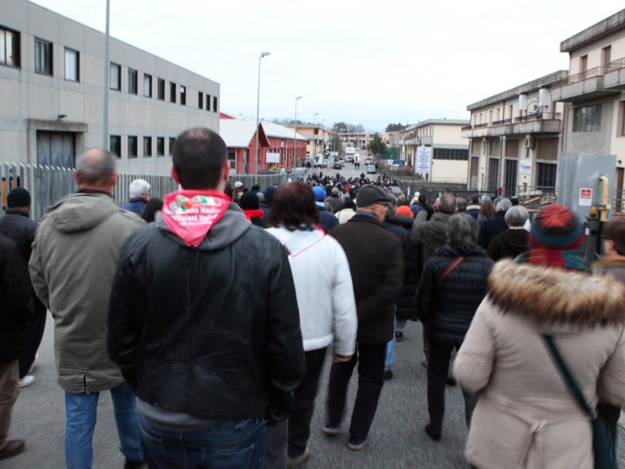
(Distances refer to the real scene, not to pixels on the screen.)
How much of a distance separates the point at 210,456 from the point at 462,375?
1121 millimetres

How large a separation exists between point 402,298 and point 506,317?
347cm

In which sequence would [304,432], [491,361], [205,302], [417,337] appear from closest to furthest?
[205,302]
[491,361]
[304,432]
[417,337]

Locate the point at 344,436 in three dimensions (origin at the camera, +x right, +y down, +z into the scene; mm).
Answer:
(251, 1601, 4796)

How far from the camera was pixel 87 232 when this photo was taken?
3395mm

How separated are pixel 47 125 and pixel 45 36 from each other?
359 centimetres

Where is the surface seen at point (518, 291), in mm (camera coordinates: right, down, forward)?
(823, 230, 2416)

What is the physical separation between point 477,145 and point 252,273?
59565 mm

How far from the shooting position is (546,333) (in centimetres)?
243

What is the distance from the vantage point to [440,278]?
4.61m

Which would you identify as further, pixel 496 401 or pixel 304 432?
pixel 304 432

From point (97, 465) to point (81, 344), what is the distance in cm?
124

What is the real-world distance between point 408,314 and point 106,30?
55.1 feet

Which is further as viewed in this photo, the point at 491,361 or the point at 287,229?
the point at 287,229

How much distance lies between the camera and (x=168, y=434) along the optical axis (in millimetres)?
2233

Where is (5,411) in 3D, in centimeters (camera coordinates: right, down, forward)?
(-208, 120, 410)

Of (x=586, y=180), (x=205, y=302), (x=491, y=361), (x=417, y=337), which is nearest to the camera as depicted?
(x=205, y=302)

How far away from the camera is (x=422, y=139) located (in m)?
67.4

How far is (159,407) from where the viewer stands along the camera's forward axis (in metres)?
2.23

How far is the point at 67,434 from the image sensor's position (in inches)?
138

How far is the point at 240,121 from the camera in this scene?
65041 mm

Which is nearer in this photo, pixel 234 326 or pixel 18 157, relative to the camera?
pixel 234 326

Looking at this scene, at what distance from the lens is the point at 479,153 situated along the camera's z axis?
5754 cm
